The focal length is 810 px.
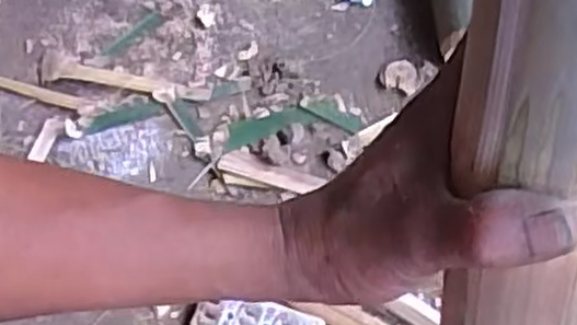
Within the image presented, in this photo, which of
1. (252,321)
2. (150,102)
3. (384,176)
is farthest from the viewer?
(150,102)

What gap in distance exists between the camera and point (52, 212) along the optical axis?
11.81 inches

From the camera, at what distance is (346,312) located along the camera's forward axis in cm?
66.7

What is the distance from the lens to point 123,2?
0.84 metres

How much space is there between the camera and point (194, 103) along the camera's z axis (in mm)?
786

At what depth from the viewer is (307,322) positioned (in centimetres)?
65.8

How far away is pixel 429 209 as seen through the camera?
0.939ft

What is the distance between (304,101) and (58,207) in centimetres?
49.9

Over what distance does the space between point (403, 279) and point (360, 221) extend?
2.7cm

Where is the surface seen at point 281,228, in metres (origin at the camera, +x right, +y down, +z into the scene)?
(-0.003, 0.026, 0.316)

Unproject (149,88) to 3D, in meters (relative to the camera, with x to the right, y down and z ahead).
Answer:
(-0.135, -0.072, 0.787)

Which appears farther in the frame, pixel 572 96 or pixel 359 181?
pixel 359 181

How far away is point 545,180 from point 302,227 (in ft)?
0.32

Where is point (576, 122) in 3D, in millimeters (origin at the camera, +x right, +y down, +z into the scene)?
(91, -13, 256)

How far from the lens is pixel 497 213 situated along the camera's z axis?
0.26 meters

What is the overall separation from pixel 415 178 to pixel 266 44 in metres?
0.54

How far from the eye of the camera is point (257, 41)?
0.83m

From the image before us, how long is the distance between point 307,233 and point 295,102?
1.584 ft

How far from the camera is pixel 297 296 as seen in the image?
12.73 inches

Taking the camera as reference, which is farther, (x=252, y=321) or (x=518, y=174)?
(x=252, y=321)

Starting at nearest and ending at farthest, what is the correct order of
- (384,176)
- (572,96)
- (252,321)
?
(572,96) < (384,176) < (252,321)

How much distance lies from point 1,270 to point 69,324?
389 millimetres

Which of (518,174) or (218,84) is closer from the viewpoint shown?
(518,174)
